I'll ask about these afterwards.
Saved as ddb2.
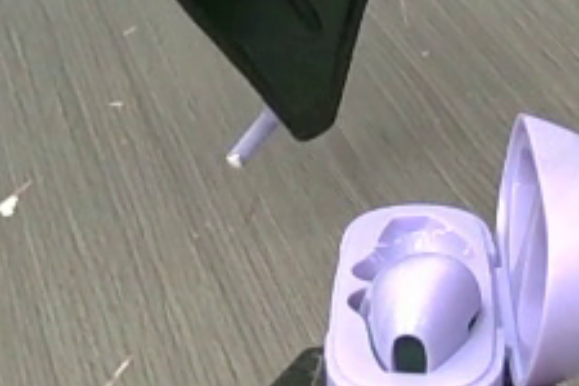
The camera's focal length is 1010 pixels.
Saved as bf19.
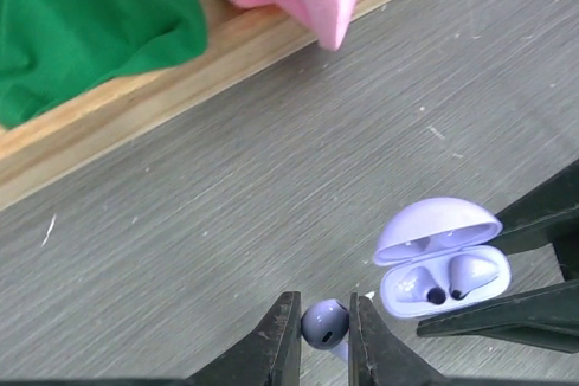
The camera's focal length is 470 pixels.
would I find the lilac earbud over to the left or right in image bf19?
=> right
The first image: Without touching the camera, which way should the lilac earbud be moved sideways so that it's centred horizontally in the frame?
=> left
